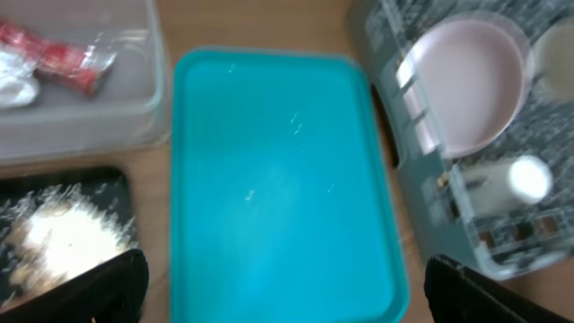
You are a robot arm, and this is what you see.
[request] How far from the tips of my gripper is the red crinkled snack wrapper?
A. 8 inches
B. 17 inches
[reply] B.
